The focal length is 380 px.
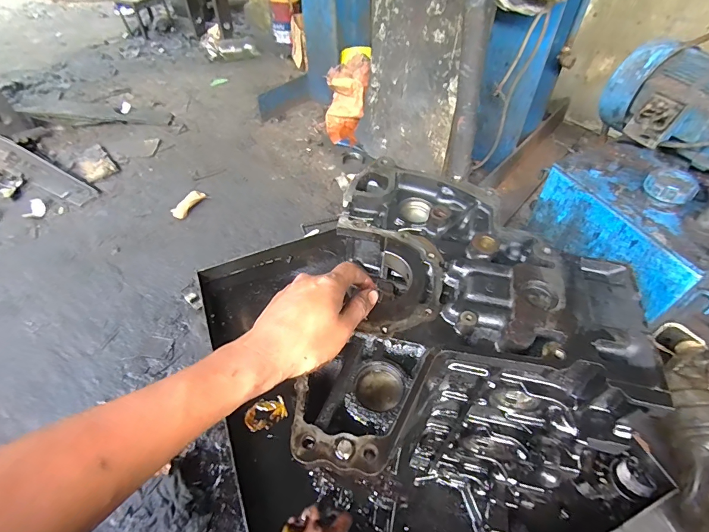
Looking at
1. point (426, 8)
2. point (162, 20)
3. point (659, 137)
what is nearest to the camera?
point (659, 137)

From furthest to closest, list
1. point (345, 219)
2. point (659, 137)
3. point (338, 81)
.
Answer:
point (338, 81) → point (659, 137) → point (345, 219)

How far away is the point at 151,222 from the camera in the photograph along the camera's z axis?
3.845 feet

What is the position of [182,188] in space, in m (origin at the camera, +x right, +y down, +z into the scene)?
(-0.572, -0.256, 1.268)

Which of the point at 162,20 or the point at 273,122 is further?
the point at 162,20

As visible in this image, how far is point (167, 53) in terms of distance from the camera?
2020 millimetres

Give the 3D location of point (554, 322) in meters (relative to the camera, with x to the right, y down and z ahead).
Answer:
(0.187, 0.053, 0.356)

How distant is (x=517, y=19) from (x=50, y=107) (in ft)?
5.745

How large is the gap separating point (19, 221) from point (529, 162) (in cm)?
167.2

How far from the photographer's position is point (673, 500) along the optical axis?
64.5 cm

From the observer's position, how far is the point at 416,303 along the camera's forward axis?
1.282ft

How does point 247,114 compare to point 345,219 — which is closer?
point 345,219

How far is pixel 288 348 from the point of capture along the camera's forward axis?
29.5cm

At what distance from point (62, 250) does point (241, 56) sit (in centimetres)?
136.0

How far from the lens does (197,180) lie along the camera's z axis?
1.291 meters

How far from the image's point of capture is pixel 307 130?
4.980ft

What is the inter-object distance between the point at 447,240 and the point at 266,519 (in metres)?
0.566

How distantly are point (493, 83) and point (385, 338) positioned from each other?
103.1 centimetres

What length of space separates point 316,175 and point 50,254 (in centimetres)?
82.1

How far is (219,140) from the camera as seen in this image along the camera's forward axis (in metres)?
1.444

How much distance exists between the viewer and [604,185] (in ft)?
2.572

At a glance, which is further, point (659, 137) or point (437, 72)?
point (437, 72)

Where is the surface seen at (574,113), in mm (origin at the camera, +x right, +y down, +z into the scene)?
(869, -603, 1510)
